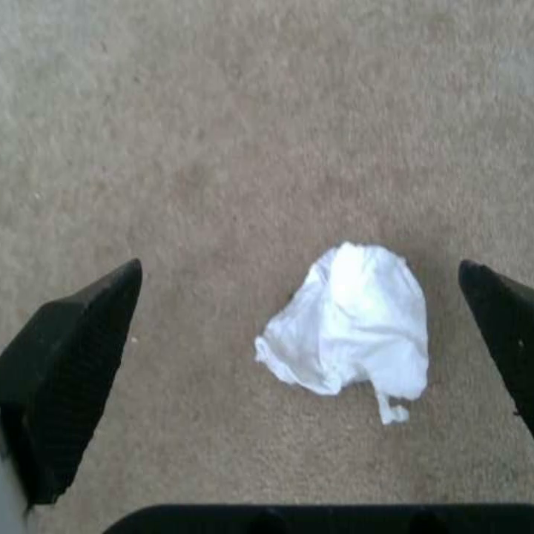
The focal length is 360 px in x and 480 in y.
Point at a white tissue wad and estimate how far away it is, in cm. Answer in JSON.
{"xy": [349, 322], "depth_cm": 21.1}
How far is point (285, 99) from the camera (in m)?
0.279
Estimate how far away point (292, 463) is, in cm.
22.0
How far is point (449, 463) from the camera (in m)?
0.214
